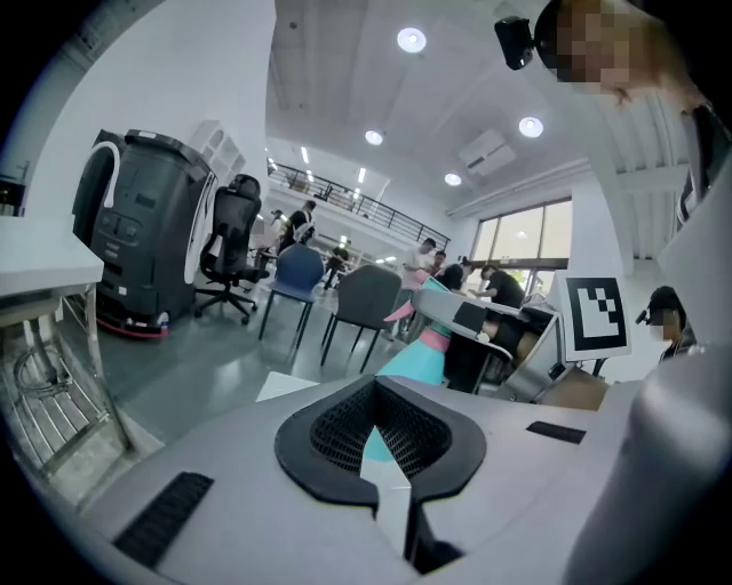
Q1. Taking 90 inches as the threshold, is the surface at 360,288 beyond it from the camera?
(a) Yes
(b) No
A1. b

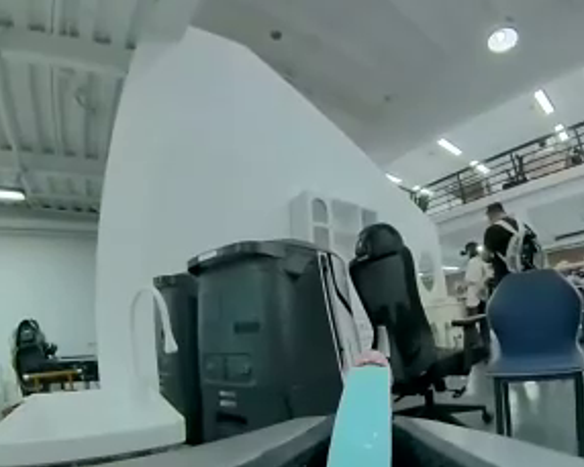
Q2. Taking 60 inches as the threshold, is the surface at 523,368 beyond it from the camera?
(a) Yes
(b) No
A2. b

